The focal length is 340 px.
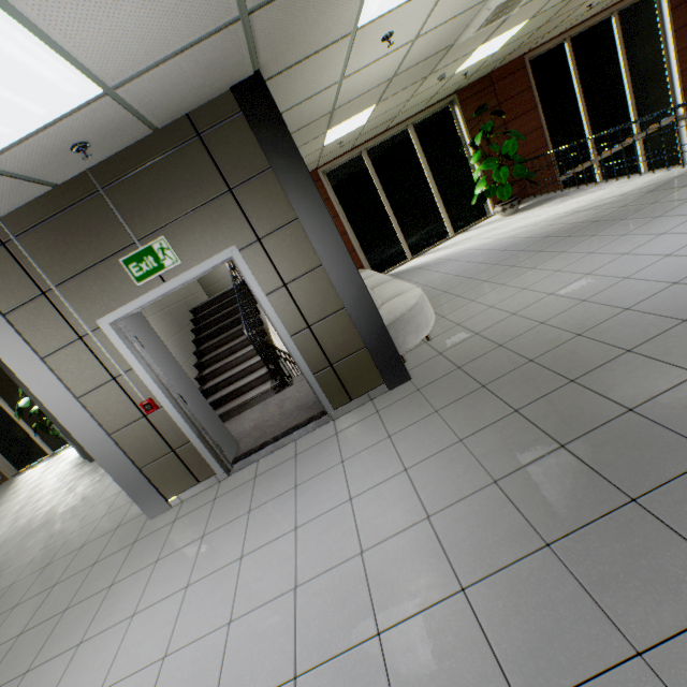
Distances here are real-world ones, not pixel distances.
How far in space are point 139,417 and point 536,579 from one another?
373 cm

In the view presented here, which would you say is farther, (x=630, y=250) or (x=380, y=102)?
(x=380, y=102)

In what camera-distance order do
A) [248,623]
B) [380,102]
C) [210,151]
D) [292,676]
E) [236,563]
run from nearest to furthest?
[292,676]
[248,623]
[236,563]
[210,151]
[380,102]

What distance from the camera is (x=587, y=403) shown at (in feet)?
8.08

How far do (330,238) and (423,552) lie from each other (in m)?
2.73

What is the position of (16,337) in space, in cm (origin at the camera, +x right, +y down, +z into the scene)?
(-312, -6, 328)

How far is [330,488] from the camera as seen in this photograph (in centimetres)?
298

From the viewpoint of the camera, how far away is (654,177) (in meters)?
6.02

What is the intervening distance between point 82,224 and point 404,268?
743cm

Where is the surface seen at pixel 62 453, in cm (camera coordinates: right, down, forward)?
(-785, 308, 961)

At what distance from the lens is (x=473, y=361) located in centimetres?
366

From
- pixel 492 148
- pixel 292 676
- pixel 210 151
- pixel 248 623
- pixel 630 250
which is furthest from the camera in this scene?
pixel 492 148

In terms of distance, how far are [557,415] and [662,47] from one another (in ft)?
42.8

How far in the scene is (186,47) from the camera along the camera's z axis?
2.24 m

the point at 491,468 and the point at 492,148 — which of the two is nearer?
the point at 491,468

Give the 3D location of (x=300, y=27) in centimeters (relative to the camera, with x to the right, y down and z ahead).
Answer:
(-34, -244, 265)

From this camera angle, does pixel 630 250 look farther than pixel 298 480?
Yes

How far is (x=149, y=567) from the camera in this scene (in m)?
3.23

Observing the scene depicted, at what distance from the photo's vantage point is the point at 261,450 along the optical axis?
4.19 m

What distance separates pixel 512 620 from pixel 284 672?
1.24 m

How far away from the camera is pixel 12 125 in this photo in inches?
81.4

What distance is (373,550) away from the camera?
7.40 feet

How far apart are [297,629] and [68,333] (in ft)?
10.8
